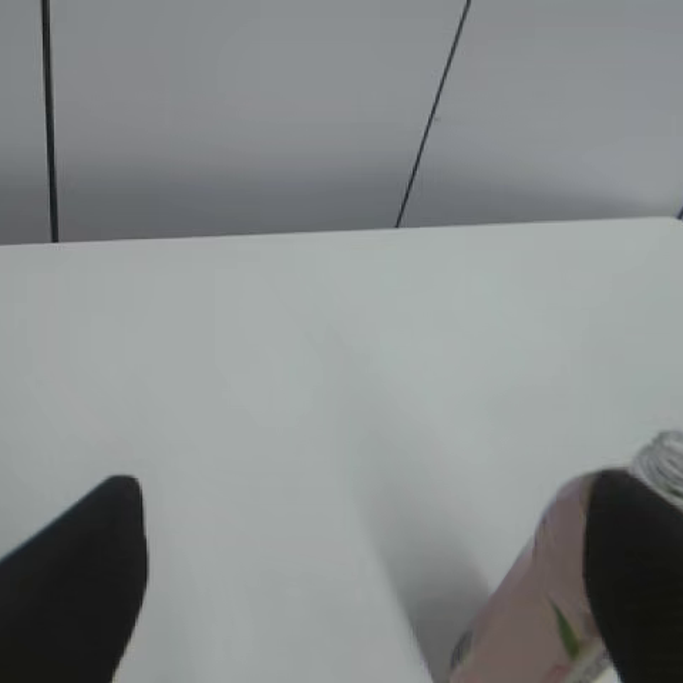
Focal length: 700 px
Across and up/down, how far is the bottle at (537, 599) from where the TCP is pointing? Tell me briefly.
7.5 cm to the right and 14.3 cm down, roughly.
How far should I advance the hand so its fingertips are level with the bottle at (537, 599)? Tell me briefly.
13.8 cm more.
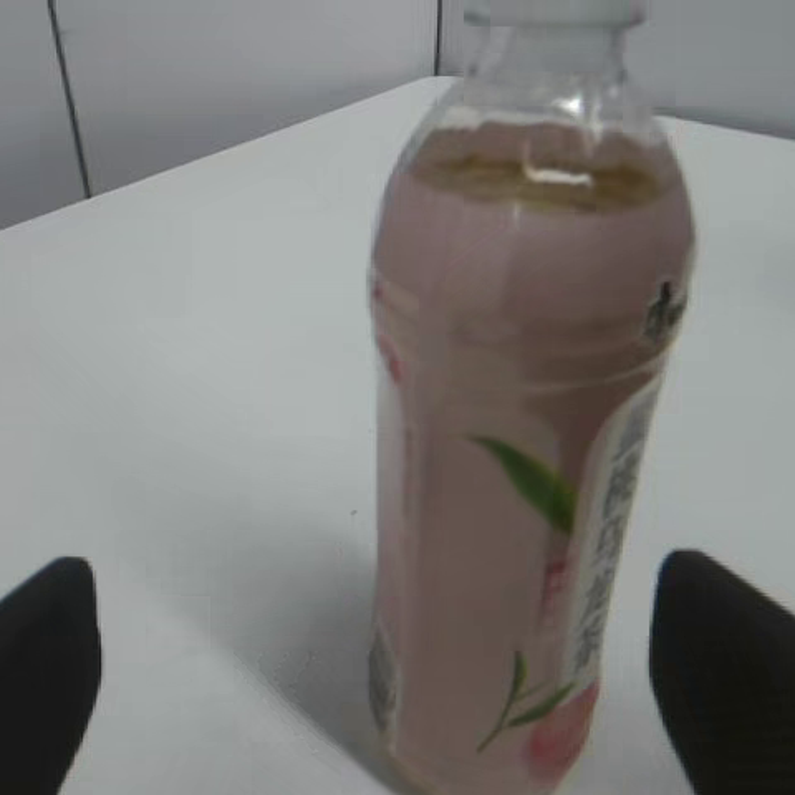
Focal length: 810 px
Across and up/down, how far is the bottle at (530, 416) from where the TCP is pointing? Tell me briefly.
2.8 cm to the right and 1.6 cm up, roughly.
How far should I advance the hand so its fingertips are level with the bottle at (530, 416)? Tell me briefly.
3.5 cm more.
